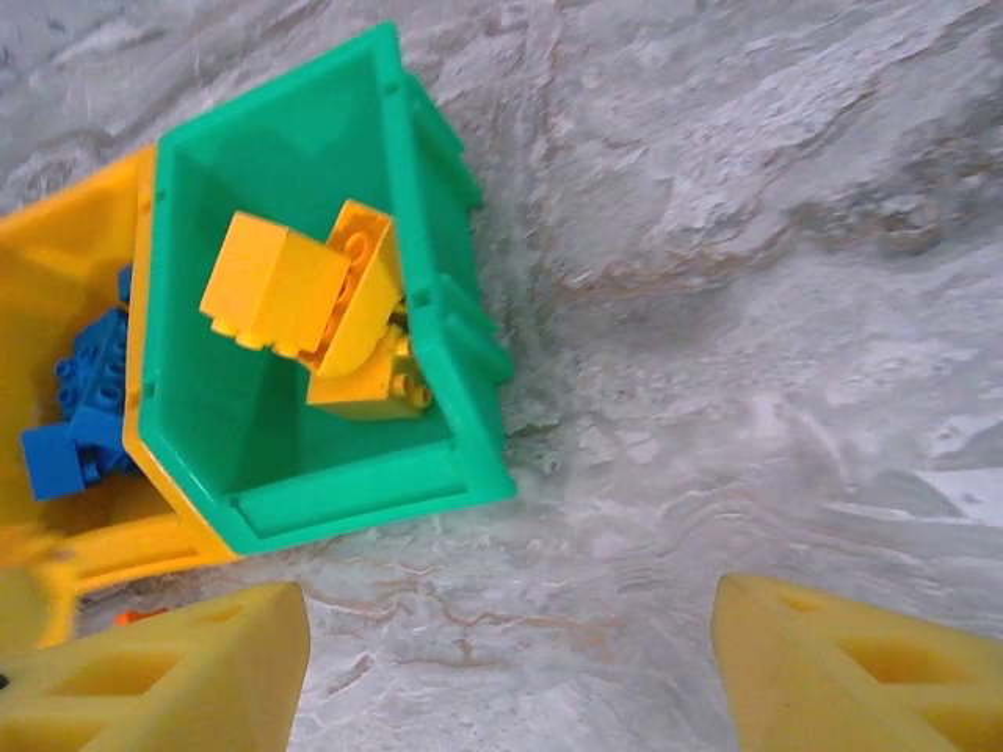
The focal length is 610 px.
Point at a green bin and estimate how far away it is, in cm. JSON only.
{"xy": [347, 149], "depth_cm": 27.8}
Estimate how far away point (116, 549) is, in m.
0.258
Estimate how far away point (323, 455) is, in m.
0.278
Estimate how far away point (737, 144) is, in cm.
25.1
